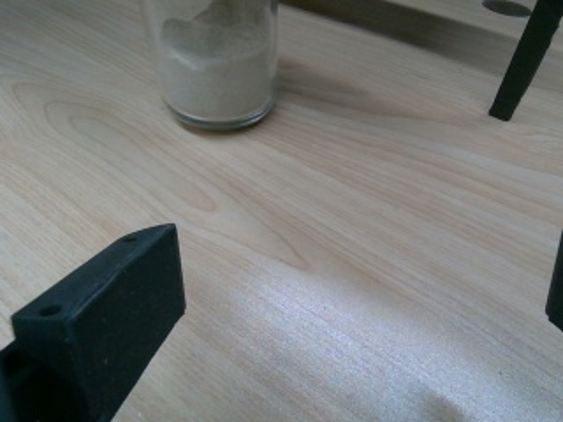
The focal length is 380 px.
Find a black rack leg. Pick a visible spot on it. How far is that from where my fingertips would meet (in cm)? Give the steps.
Where the fingertips would meet: at (360, 233), depth ≈ 11.2 cm
Black rack leg: at (525, 60), depth ≈ 18.2 cm
Forward = object depth - fingertip depth = 18.2 - 11.2 = 7.0 cm
Right of the fingertips ≈ 8.4 cm
Down from the fingertips ≈ -7.8 cm
Straight-line distance = √(forward² + right² + down²) = √(7.0² + 8.4² + (-7.8)²) = 13.4 cm
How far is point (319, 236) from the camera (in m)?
0.135
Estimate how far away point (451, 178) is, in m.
0.166
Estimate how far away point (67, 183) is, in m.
0.139
